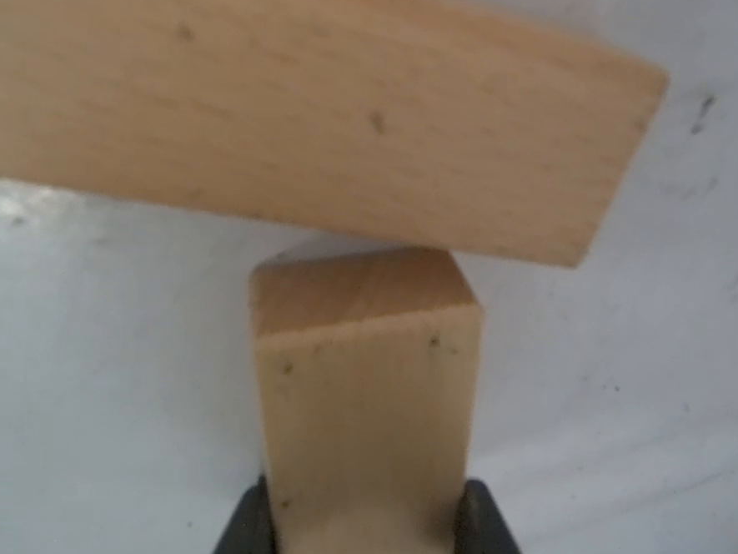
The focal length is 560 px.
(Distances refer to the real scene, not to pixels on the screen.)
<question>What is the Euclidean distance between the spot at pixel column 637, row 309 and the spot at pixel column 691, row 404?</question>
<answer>~31 millimeters.</answer>
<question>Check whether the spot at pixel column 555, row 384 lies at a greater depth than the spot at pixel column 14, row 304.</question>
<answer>Yes.</answer>
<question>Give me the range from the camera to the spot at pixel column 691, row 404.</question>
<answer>~112 millimeters.</answer>
